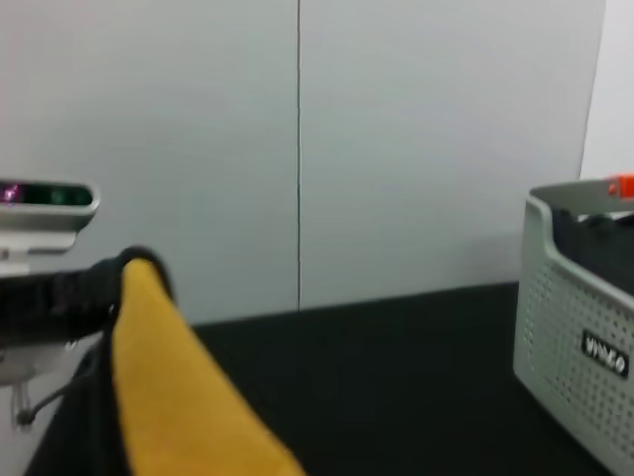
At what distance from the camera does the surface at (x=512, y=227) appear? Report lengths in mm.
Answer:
I'd estimate 980 mm.
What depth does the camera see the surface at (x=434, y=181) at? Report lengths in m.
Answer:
The depth is 0.921 m.
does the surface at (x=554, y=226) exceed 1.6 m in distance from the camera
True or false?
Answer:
False
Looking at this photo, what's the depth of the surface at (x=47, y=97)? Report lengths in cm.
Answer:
It's roughly 74.8 cm from the lens.
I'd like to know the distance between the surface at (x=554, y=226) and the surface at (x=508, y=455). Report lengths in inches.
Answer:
Roughly 7.9 in in a straight line.
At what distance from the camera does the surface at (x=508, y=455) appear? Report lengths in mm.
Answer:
It's 617 mm away.
